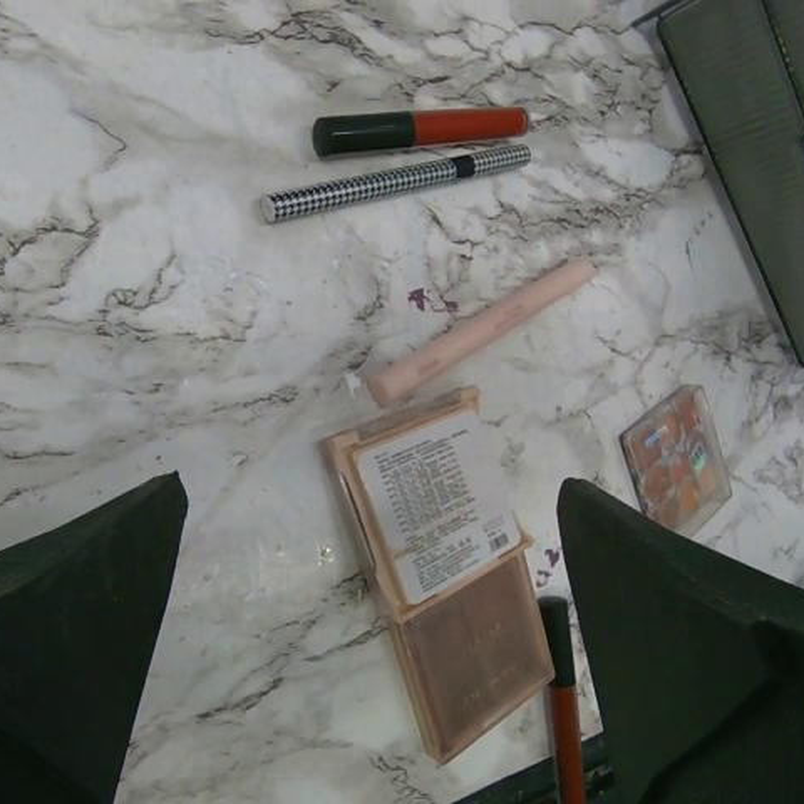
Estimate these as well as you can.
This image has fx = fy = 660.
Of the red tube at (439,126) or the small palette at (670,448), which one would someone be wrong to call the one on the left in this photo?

the small palette

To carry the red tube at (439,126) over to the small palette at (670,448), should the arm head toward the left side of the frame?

no

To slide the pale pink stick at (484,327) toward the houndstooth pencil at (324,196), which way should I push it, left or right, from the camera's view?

left

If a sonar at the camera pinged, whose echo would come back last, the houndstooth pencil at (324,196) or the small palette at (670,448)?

the small palette

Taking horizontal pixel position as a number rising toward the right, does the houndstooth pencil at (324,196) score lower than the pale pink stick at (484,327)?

yes

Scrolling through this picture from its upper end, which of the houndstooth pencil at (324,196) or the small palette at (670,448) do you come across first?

the houndstooth pencil

